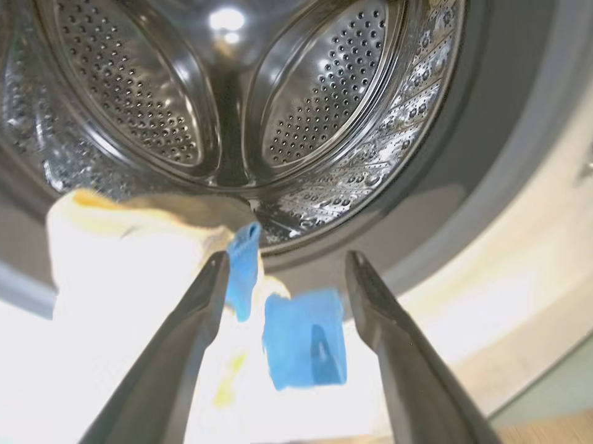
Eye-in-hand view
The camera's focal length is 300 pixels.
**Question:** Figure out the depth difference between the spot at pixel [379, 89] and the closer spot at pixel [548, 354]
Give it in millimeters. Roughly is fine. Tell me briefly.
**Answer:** Around 145 millimeters, I think.

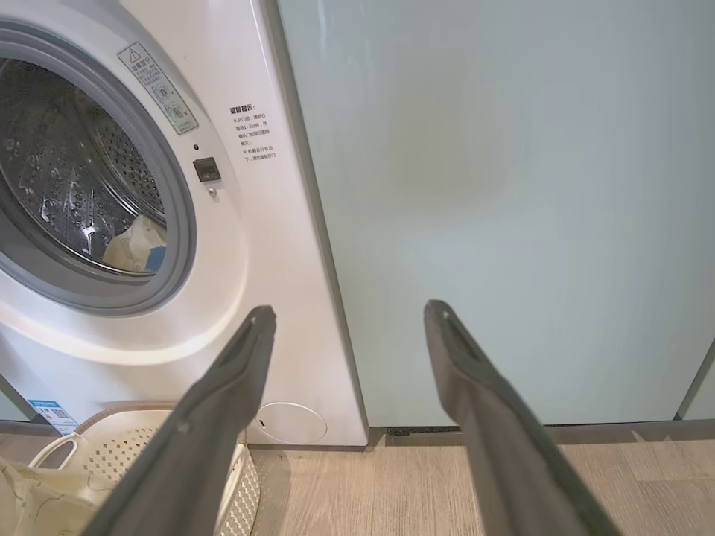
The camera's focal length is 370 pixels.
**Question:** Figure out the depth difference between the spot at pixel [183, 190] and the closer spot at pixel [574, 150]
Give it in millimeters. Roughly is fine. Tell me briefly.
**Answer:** Around 76 millimeters, I think.

